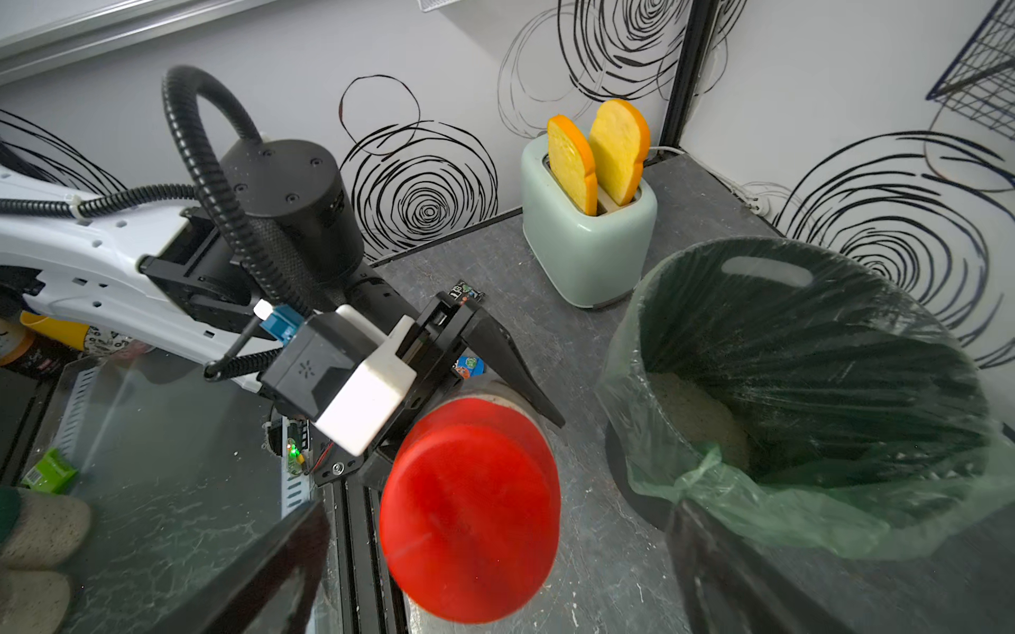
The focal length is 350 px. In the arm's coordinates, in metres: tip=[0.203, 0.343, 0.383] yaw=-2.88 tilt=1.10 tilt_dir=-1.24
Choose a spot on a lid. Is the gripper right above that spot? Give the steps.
Lid: pixel (471, 516)
Spot straight below the gripper: (503, 523)
Gap right in the picture ~ -0.009 m
Gap up in the picture ~ 0.001 m
Picture right, in the arm's axes = (cos(yaw), sin(yaw)) = (cos(-2.88), sin(-2.88)) = (-0.966, -0.259)
Picture up, in the arm's axes = (-sin(yaw), cos(yaw)) = (0.259, -0.966)
Move = gap right * picture right + gap up * picture up = -0.009 * (-0.966, -0.259) + 0.001 * (0.259, -0.966) = (0.009, 0.001) m
New position = tip + move = (0.203, 0.343) + (0.009, 0.001) = (0.212, 0.344) m
Length of the move = sqrt(0.009**2 + 0.001**2) = 0.009 m
Lined up (within 0.02 m)? 0.009 < 0.02, so yes
